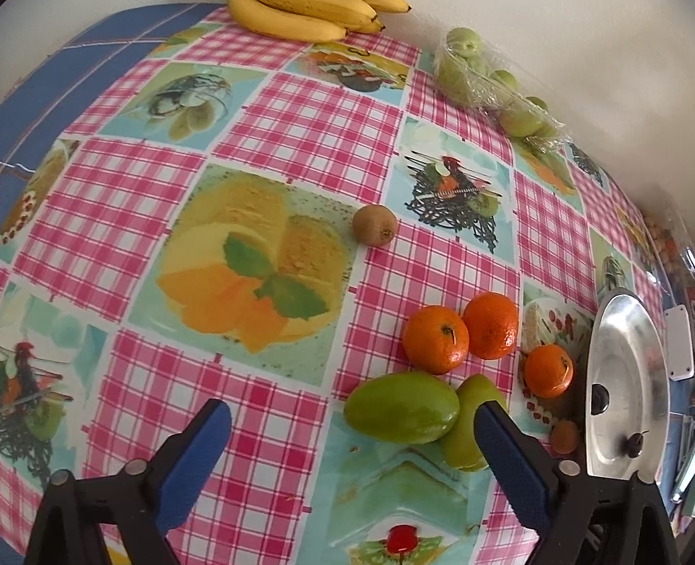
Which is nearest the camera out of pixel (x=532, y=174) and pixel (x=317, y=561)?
pixel (x=317, y=561)
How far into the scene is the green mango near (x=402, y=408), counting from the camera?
12.8 centimeters
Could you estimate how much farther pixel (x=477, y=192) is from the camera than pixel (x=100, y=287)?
10.1 centimeters
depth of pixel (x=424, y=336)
15.1 centimeters
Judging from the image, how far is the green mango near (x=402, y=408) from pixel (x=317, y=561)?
9.9 centimeters
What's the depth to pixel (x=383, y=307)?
17.8 centimeters
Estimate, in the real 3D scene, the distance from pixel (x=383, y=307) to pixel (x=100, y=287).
16.8 centimeters
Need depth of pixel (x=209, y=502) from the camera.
11.3 centimeters
